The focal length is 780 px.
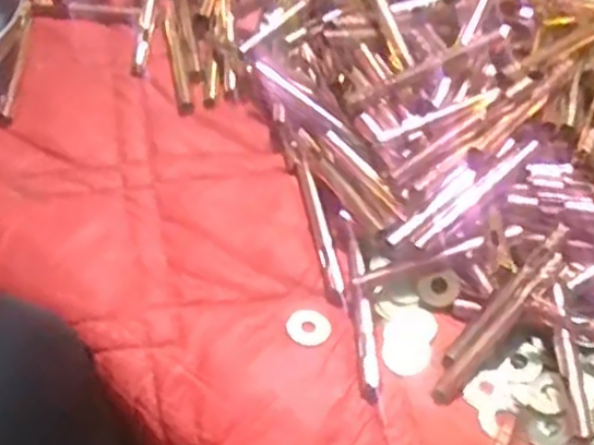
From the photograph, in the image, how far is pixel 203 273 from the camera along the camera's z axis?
430mm

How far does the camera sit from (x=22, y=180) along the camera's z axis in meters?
0.457

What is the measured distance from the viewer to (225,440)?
0.374m

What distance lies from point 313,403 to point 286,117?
6.98 inches

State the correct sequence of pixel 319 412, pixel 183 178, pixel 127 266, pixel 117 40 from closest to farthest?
pixel 319 412
pixel 127 266
pixel 183 178
pixel 117 40

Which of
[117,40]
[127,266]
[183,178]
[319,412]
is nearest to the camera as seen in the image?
[319,412]

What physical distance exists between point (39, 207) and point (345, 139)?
182 millimetres

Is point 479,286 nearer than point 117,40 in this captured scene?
Yes

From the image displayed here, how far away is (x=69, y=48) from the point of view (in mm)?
518

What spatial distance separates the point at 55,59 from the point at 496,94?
11.07 inches

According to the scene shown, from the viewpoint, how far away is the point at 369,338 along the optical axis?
39.9cm

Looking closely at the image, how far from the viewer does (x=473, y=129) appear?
0.423 metres

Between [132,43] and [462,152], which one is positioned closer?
[462,152]

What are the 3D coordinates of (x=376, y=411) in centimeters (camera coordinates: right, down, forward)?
(3.8, 9.2, 38.3)

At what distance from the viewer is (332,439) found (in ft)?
1.223

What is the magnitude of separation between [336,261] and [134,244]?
113mm

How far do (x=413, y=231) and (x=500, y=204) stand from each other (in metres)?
0.051

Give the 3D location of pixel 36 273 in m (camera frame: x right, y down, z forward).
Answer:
(-0.142, 0.028, 0.416)

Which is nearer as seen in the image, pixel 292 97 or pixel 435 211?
pixel 435 211

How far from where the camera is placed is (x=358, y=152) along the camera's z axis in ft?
1.497

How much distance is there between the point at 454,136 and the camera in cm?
42.4

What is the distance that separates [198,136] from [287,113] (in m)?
0.058

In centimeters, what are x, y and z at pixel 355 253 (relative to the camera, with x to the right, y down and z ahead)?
(3.1, 1.7, 43.0)
